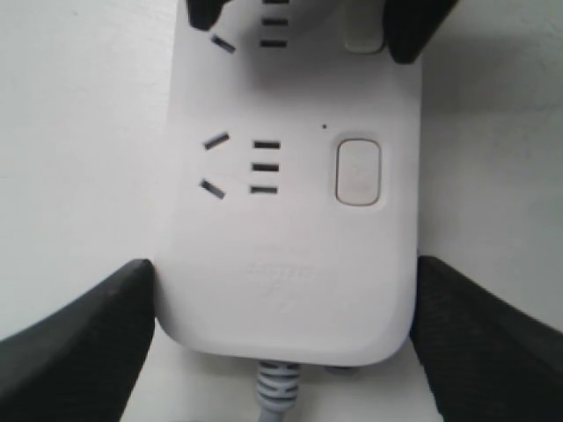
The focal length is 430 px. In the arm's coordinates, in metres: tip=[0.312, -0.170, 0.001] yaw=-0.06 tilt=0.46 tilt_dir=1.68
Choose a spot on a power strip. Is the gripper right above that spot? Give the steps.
Power strip: pixel (286, 257)
Spot straight below the gripper: (285, 307)
Error right in the image ≈ 0.001 m
Error up in the image ≈ 0.014 m
Image right, in the arm's axes = (cos(yaw), sin(yaw)) = (cos(-0.06), sin(-0.06)) = (0.998, -0.060)
Image up, in the arm's axes = (-sin(yaw), cos(yaw)) = (0.060, 0.998)
Move = error right × image right + error up × image up = 0.001 × (0.998, -0.060) + 0.014 × (0.060, 0.998) = (0.002, 0.014) m
Target = tip + move = (0.312, -0.170) + (0.002, 0.014) = (0.314, -0.156) m
Length of the move = √(0.002² + 0.014²) = 0.014 m
Lined up (within 0.02 m)? 0.014 < 0.02, so yes
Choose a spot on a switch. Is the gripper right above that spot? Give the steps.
Switch: pixel (358, 164)
Spot straight below the gripper: (285, 307)
Error right in the image ≈ 0.020 m
Error up in the image ≈ 0.038 m
Image right, in the arm's axes = (cos(yaw), sin(yaw)) = (cos(-0.06), sin(-0.06)) = (0.998, -0.060)
Image up, in the arm's axes = (-sin(yaw), cos(yaw)) = (0.060, 0.998)
Move = error right × image right + error up × image up = 0.020 × (0.998, -0.060) + 0.038 × (0.060, 0.998) = (0.022, 0.037) m
Target = tip + move = (0.312, -0.170) + (0.022, 0.037) = (0.334, -0.133) m
Length of the move = √(0.022² + 0.037²) = 0.043 m
Lined up (within 0.02 m)? 0.043 ≥ 0.02, so no
